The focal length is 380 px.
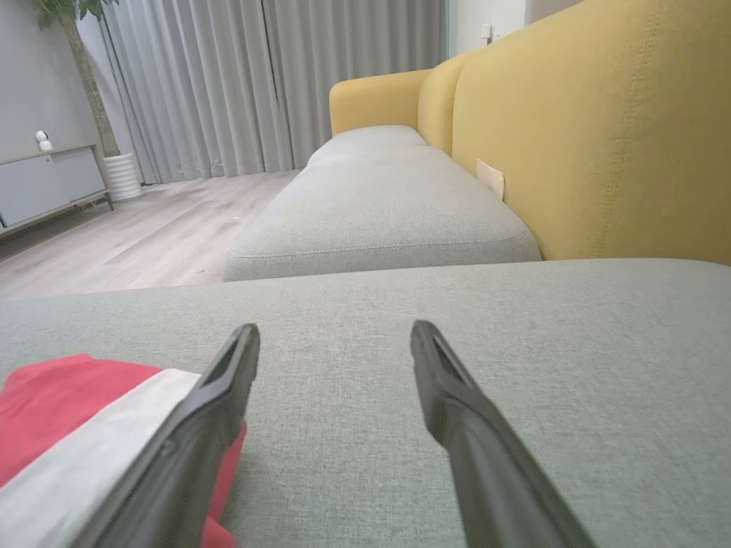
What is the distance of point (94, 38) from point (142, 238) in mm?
2458

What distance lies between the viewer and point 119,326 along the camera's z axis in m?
0.347

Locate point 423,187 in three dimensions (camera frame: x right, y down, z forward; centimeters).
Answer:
(12.5, -18.7, 85.2)

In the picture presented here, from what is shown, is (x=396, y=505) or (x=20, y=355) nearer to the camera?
(x=396, y=505)

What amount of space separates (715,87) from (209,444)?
0.632m

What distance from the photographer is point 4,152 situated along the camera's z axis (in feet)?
7.466

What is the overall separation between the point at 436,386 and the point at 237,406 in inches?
1.80

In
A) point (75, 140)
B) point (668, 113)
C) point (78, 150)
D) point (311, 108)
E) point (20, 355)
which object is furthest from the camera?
point (311, 108)

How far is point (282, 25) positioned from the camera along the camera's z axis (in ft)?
10.784

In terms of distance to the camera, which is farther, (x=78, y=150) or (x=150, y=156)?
(x=150, y=156)

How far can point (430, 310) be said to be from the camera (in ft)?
1.098

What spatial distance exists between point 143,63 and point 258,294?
405.0cm

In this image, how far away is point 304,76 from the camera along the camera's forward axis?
344.6cm

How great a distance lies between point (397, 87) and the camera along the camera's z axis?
264.4 centimetres

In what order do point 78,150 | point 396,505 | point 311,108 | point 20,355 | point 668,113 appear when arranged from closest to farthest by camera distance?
point 396,505 → point 20,355 → point 668,113 → point 78,150 → point 311,108

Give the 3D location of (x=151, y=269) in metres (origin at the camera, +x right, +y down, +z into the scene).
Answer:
(-0.931, -0.021, 1.559)

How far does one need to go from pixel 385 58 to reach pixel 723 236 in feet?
11.182

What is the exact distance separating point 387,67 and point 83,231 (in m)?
2.765

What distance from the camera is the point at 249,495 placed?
0.179 metres

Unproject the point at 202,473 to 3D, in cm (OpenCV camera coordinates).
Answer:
(-3.1, 3.8, 6.5)

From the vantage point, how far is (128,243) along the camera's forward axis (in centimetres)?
195.2

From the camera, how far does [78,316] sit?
15.01 inches
